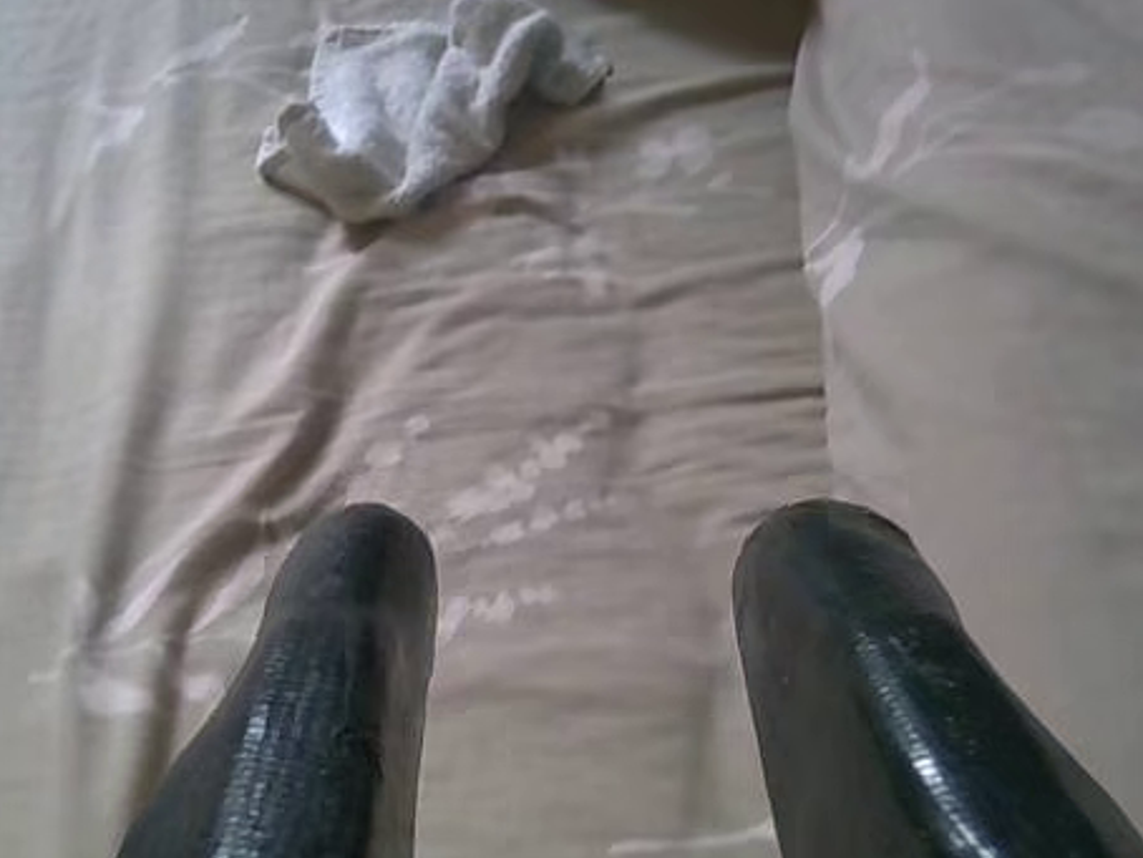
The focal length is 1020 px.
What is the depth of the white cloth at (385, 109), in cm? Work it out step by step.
Real size ≈ 17.8 cm
Opposite edges: (274, 182), (542, 8)
Size in the image = √((542 − 274)² + (182 − 8)²) = 320 px
Distance = focal length × real size / size in the image = 1020 × 17.8 / 320 = 56.7 cm
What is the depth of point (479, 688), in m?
0.393
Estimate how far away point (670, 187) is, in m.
0.539
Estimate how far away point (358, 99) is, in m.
0.575
